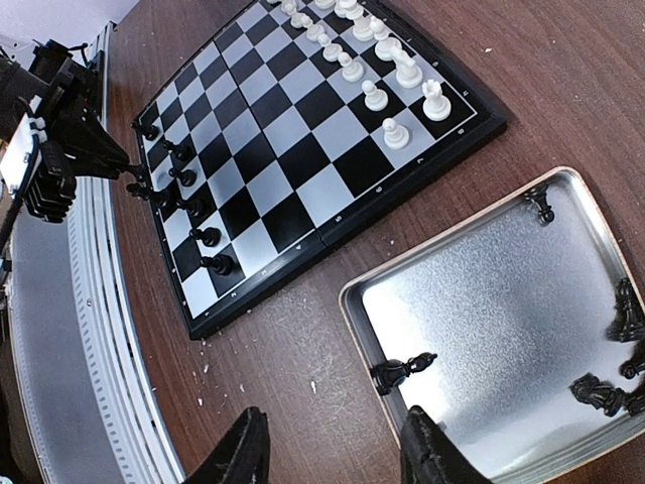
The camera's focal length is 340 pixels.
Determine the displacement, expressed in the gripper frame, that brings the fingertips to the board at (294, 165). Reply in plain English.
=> I'd say 26 millimeters to the left, 39 millimeters up and 177 millimeters forward.
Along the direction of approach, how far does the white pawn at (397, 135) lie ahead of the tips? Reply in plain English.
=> 145 millimeters from the fingertips.
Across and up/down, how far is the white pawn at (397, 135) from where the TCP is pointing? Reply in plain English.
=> I'd say 40 millimeters to the right and 65 millimeters up.
